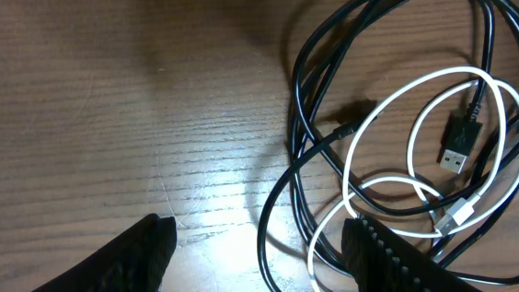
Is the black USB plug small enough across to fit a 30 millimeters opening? yes
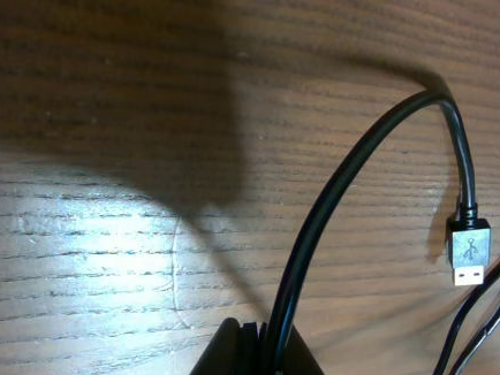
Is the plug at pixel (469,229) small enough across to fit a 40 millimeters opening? yes
